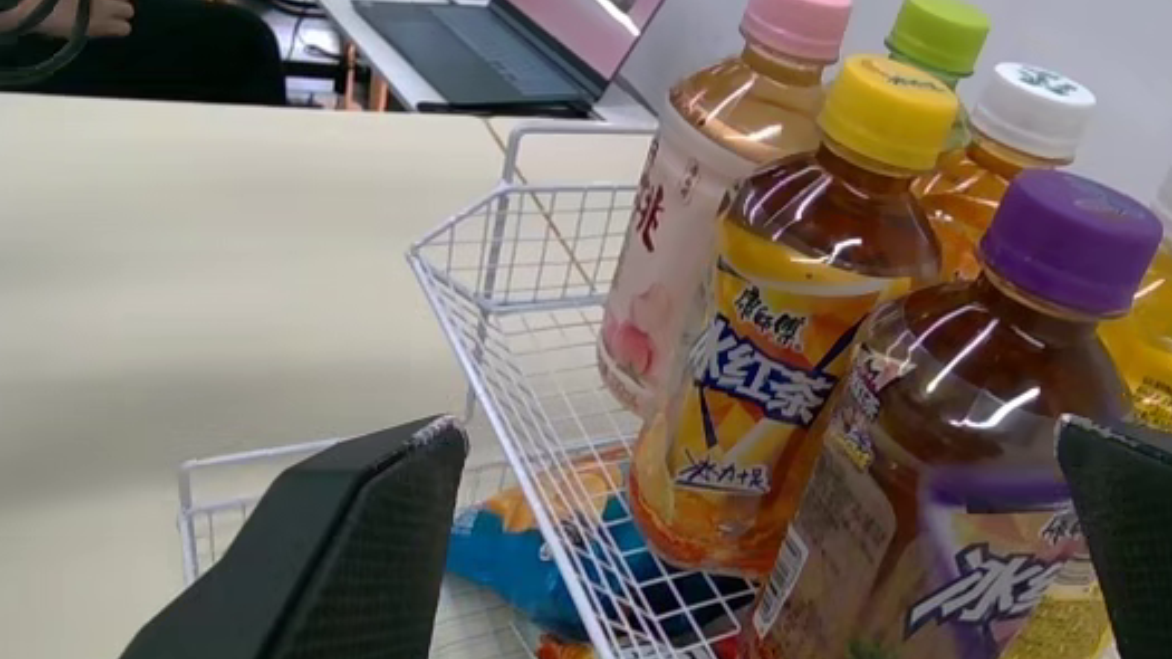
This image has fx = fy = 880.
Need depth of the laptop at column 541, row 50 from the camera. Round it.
Roughly 1.20 m
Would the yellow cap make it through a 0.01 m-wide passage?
No
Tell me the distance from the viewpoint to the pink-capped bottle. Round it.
Roughly 0.26 m
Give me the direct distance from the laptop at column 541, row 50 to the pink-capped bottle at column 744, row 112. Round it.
Roughly 1.04 m
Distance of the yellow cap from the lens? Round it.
Roughly 0.20 m
